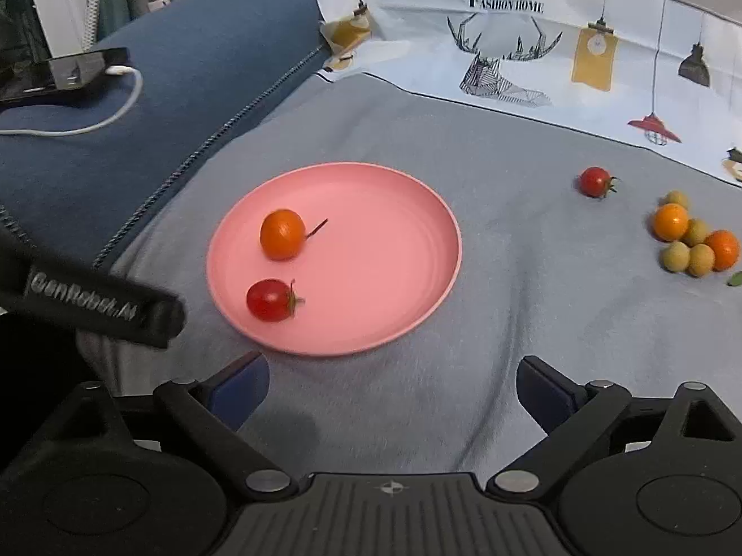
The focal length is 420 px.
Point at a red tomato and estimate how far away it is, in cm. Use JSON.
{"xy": [269, 300], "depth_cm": 28.7}
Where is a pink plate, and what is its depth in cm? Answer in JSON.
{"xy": [386, 231], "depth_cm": 35.7}
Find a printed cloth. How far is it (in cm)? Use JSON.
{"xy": [595, 51], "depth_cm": 53.0}
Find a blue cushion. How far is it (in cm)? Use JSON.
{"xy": [172, 68], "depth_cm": 34.5}
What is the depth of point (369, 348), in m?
0.291
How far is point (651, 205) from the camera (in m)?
0.384
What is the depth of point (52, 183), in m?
0.244
